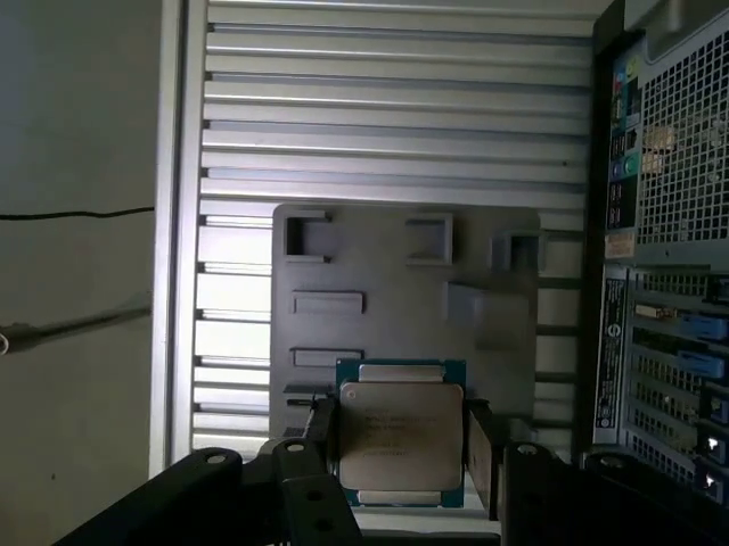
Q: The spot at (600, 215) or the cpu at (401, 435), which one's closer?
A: cpu at (401, 435)
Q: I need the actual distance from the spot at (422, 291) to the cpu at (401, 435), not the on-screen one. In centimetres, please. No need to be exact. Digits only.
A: 22
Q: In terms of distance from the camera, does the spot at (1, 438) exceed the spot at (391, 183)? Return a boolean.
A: true
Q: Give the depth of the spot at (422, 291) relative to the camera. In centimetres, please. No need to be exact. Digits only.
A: 37
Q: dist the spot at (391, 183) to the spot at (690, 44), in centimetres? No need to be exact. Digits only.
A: 21
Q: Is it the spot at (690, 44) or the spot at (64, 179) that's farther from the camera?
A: spot at (64, 179)
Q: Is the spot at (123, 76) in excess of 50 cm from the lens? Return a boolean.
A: true
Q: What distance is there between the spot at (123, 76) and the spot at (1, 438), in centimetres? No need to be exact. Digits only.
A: 105
